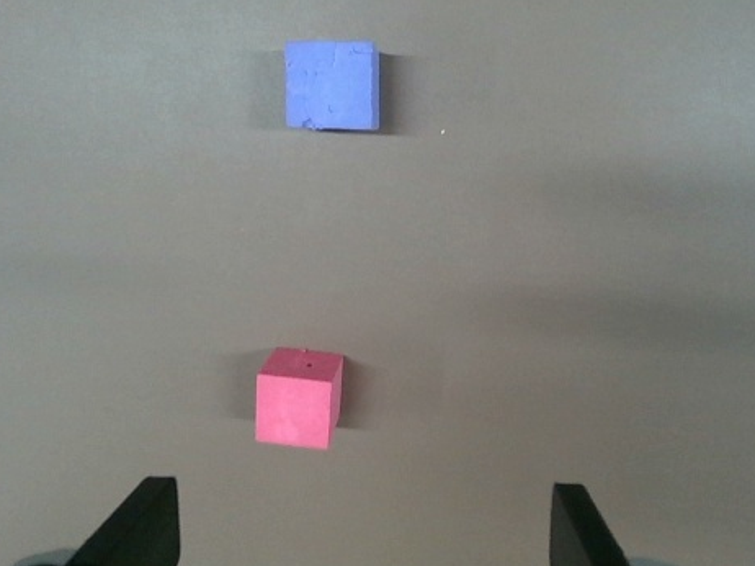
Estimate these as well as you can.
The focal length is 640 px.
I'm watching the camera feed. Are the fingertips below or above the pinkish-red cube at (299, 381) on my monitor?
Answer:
below
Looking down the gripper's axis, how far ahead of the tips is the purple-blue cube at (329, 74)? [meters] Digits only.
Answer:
0.293
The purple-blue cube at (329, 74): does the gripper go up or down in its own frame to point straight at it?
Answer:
up
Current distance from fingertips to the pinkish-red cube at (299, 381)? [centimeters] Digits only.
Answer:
34.2
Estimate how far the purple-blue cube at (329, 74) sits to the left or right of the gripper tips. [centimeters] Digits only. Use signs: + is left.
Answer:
4.3
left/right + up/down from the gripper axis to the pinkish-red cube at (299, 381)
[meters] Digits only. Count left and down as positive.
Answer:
(0.073, 0.048)
